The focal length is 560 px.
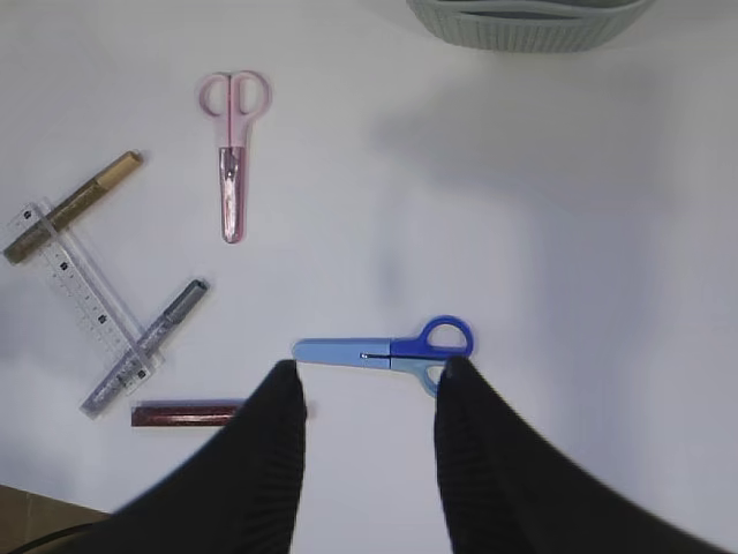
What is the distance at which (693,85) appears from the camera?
356 mm

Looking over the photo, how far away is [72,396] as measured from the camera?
1.421 ft

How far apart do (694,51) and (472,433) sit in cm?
36.2

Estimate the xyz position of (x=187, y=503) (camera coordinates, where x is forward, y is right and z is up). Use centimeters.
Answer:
(6.9, -2.2, -3.0)

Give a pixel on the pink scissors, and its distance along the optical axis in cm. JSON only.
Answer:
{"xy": [232, 151], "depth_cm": 41.1}

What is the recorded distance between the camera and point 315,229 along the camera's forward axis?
401 millimetres

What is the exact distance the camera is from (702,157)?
353mm

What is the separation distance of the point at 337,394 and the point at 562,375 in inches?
5.89

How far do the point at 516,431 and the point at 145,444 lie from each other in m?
0.398

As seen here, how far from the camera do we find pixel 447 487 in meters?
0.106

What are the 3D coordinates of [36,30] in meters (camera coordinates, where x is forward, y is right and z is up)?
(0.453, -0.266, 0.178)

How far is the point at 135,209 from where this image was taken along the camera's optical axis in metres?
0.429

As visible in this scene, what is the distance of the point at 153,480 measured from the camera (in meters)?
0.417

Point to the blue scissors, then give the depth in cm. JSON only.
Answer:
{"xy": [381, 350], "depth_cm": 38.2}

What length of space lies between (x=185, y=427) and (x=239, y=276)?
0.383 feet

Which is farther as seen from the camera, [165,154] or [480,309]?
[165,154]

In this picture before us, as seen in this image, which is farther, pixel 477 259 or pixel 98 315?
pixel 98 315

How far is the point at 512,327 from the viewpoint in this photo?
37.1 cm

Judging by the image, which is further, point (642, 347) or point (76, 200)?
point (76, 200)
